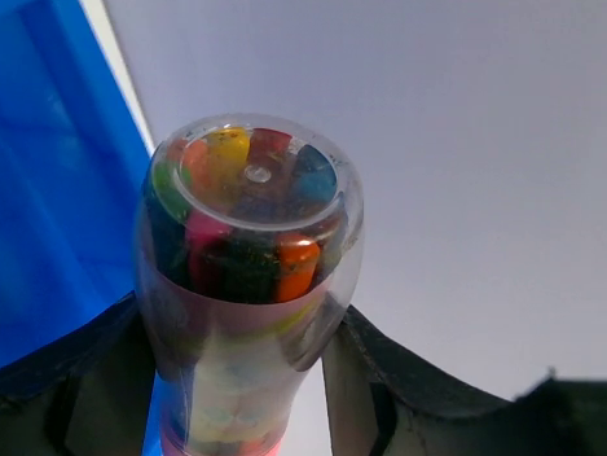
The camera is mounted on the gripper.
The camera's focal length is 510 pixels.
Point (529,109) is at a depth of 21.1 centimetres.
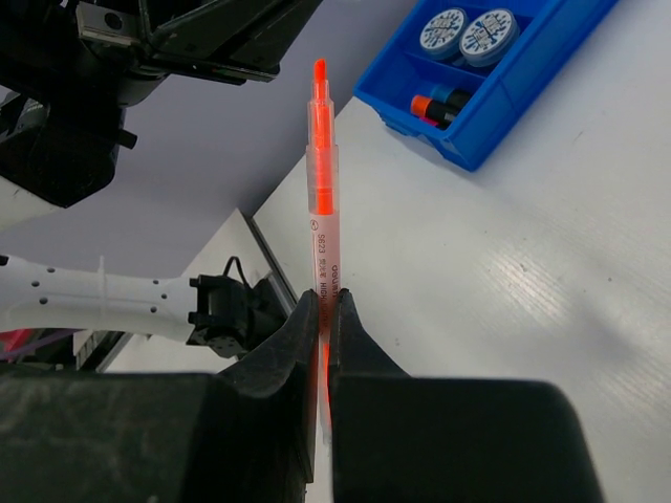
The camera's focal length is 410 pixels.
Point (36,240) is at a depth of 65.7 centimetres.
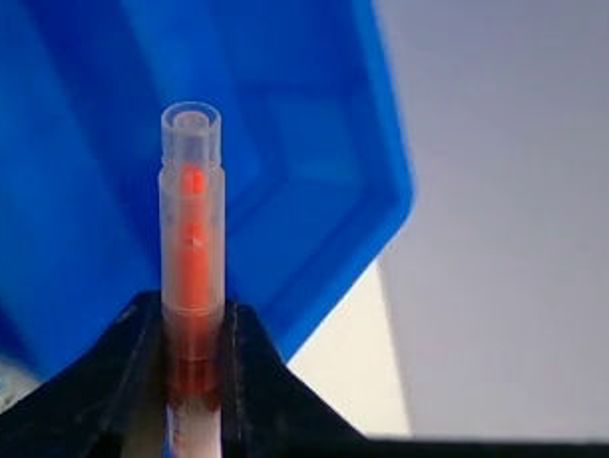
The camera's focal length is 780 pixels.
Point (363,379) is at a depth of 51.8 centimetres.
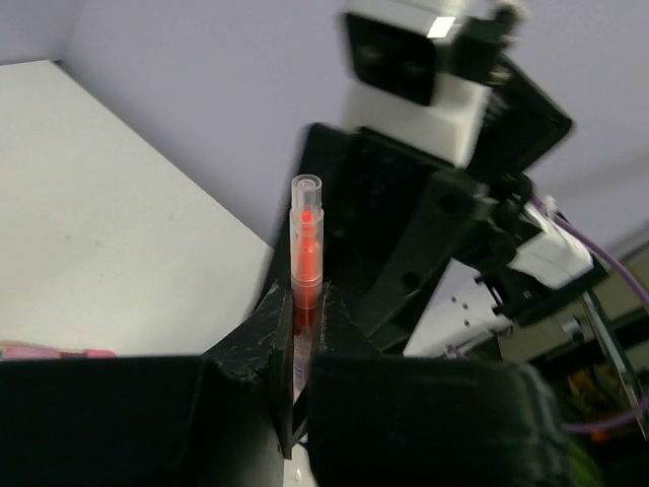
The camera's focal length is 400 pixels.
Point (395,44) is at a depth of 14.7 centimetres.
